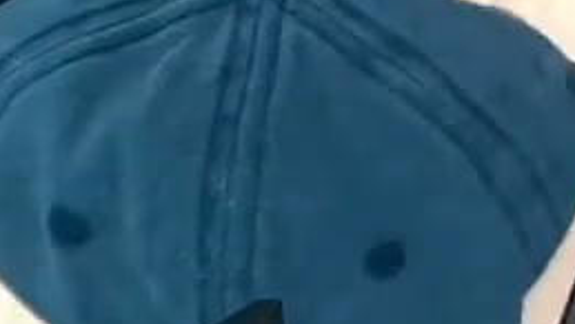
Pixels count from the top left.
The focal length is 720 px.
point 38,65–point 45,265 distance (centimetres) = 5
point-to-point distance point 291,262–point 369,300 (centimetres) = 2
point 45,265 depth from viewpoint (centimetres) = 18
point 369,300 depth (from camera) (centimetres) = 17
